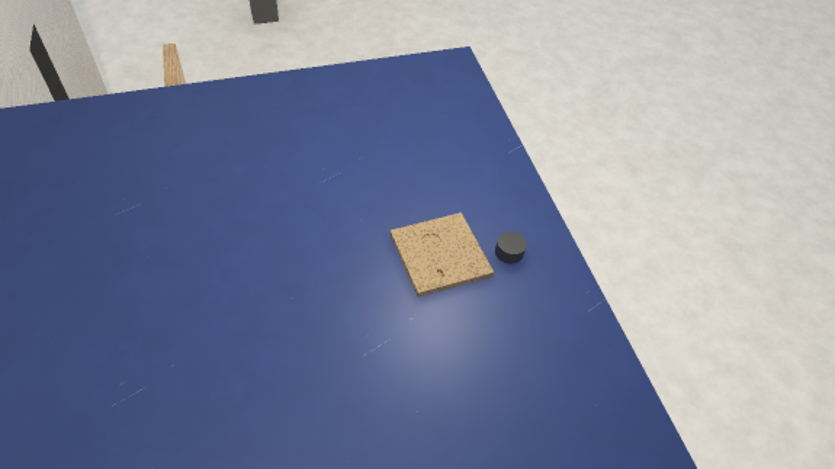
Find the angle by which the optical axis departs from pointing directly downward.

Around 39°

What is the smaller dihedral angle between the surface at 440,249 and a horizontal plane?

Around 5°

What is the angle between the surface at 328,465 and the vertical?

Around 90°

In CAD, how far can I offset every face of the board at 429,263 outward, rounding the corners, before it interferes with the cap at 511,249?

Around 2 cm

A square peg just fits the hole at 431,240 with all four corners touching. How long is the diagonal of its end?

Around 3 cm

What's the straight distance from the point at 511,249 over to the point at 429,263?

Around 13 cm

